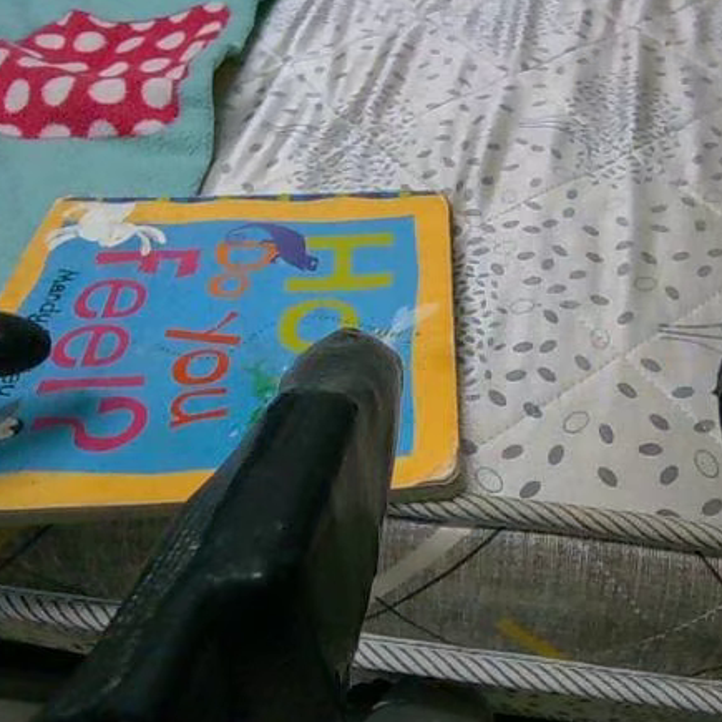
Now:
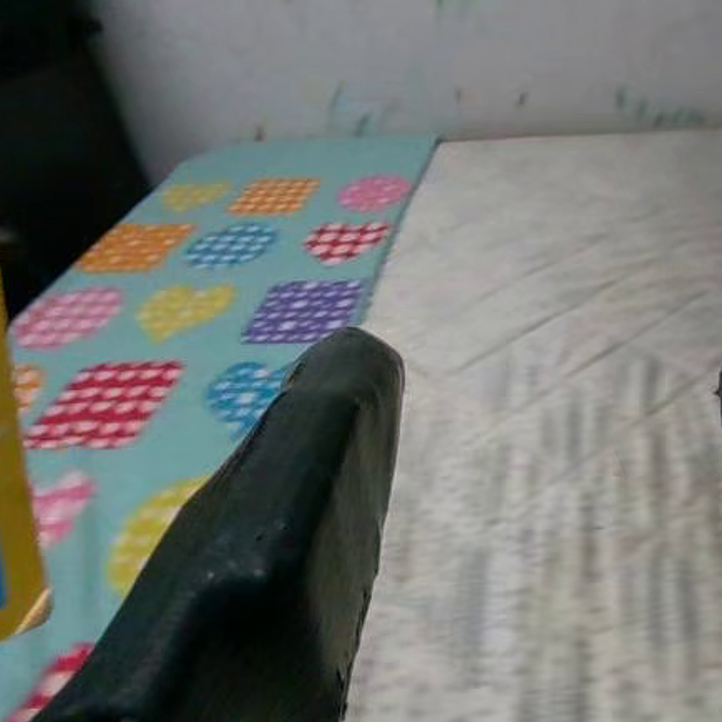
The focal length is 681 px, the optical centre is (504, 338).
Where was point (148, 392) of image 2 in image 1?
out of view
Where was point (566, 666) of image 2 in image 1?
[631, 60]
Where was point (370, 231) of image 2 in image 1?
out of view
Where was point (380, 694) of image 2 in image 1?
[424, 63]
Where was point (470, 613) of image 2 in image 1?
[524, 21]
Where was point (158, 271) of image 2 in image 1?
out of view
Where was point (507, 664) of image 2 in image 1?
[565, 55]
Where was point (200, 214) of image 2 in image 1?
out of view
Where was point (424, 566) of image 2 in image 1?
out of view
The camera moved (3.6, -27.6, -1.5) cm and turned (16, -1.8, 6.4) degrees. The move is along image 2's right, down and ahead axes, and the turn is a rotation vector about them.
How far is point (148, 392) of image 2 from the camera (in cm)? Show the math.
Match in image 1: out of view, so can't triangulate
Estimated depth ≈ 73.1 cm
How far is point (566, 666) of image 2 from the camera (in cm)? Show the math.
Match in image 1: (631, 60)
Lens distortion: small
With the camera's turn undone = (631, 60) rotated by (-16, 1.8, -6.4) degrees = (624, 250)
Disparity in y = 250 − 666 = -416 px
Pixels from centre = 250 − 338 = -88 px
Depth = (focal length × move down − pixels from centre × move ahead) / disparity = (681 × (-27.6) − (-88) × (-1.5)) / (-416) = (-18795.6 − 132) / (-416) = -18927.6 / (-416) = 45.5 cm
